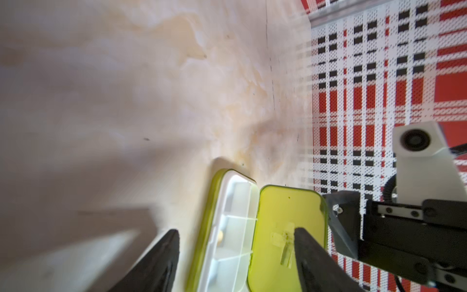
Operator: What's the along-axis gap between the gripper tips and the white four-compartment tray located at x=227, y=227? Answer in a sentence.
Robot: Along the tool axis, the white four-compartment tray located at x=227, y=227 sits beyond the tool tip by 4 cm.
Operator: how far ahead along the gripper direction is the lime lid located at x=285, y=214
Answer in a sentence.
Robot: Measured along the approach axis, the fingertips are short of the lime lid located at x=285, y=214 by 6 cm.
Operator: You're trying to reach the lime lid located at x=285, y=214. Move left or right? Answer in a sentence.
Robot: With the gripper as reference, the lime lid located at x=285, y=214 sits to the right.
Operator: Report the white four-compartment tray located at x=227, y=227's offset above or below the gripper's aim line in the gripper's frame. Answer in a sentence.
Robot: In the gripper's frame, the vertical correction needed to align with the white four-compartment tray located at x=227, y=227 is 5 cm down.
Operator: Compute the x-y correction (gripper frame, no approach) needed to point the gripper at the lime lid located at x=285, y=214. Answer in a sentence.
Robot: The in-plane displacement from the gripper axis to the lime lid located at x=285, y=214 amounts to 5 cm right and 5 cm down.
